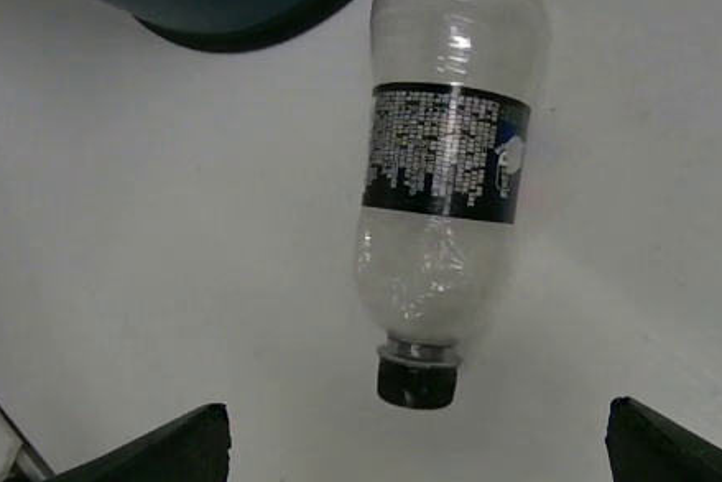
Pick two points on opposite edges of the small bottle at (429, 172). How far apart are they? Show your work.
Actual size ~ 5.0 cm
Endpoints: (369, 169), (519, 178)
Apparent size = sqrt((519 - 369)**2 + (178 - 169)**2) = 150 px
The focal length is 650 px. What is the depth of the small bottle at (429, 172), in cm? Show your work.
Distance = focal length * actual size / apparent size = 650 * 5.0 / 150 = 21.7 cm
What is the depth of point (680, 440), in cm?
11.3
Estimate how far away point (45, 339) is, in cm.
38.0
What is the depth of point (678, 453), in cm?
10.6
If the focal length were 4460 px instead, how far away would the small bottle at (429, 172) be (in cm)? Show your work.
Distance = focal length * actual size / apparent size = 4460 * 5.0 / 150 = 148.7 cm
